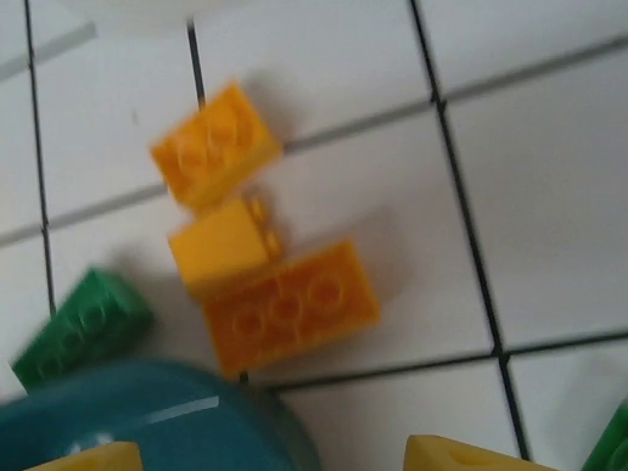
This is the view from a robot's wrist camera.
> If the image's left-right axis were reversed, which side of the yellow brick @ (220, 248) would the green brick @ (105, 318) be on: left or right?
right
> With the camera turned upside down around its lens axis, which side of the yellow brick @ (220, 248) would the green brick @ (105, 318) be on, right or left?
right
